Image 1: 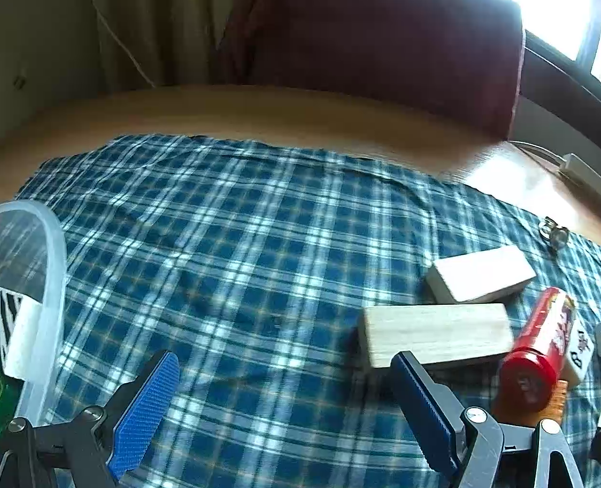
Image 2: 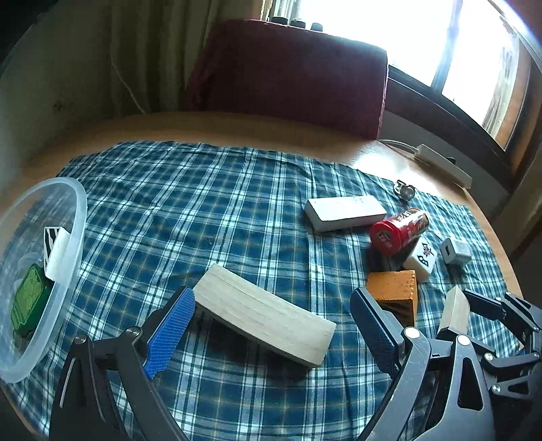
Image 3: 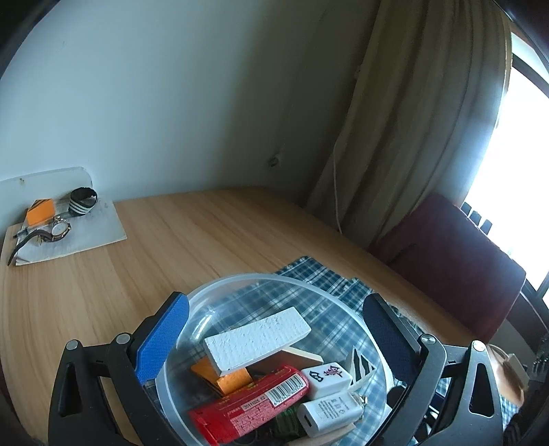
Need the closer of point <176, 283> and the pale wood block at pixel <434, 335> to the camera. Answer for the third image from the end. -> the pale wood block at pixel <434, 335>
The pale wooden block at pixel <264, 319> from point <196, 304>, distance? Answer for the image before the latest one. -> roughly 4.3 centimeters
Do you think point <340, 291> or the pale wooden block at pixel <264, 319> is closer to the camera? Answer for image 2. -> the pale wooden block at pixel <264, 319>
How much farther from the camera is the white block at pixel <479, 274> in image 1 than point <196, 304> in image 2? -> 3.7 centimeters
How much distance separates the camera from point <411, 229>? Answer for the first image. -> roughly 19.2 centimeters
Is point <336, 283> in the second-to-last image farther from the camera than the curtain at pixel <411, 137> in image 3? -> no
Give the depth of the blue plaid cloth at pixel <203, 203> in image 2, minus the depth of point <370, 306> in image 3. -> 9.5 centimeters
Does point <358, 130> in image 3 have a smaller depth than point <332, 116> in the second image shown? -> no
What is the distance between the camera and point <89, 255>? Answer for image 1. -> roughly 15.9 centimeters
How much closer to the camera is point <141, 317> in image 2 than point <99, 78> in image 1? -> 37.3 centimeters
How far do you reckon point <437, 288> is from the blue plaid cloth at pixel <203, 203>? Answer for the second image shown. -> roughly 25.6 centimeters
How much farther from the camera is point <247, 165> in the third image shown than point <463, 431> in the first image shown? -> 47.9 centimeters
